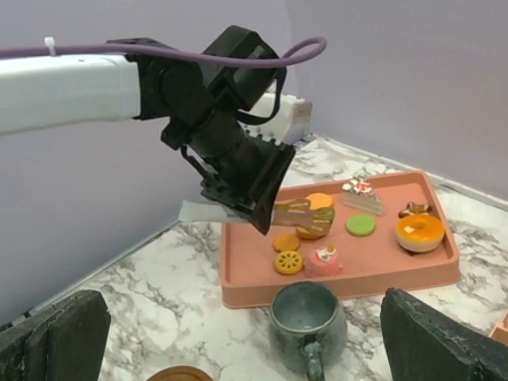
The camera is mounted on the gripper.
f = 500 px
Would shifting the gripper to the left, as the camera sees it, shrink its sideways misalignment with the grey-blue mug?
No

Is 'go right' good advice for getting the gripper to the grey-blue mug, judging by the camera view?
Yes

